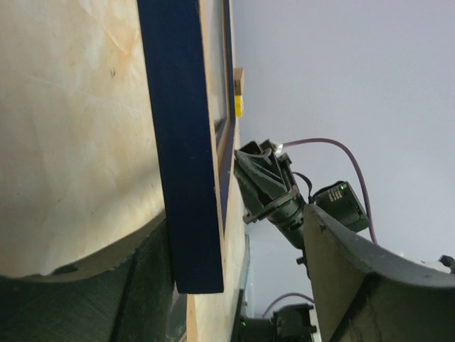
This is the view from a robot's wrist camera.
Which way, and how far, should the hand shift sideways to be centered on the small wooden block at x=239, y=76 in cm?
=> left: 0.8
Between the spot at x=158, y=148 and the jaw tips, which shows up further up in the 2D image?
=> the spot at x=158, y=148
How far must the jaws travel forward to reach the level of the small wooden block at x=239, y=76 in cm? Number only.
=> 38.9
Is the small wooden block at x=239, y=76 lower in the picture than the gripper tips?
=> no
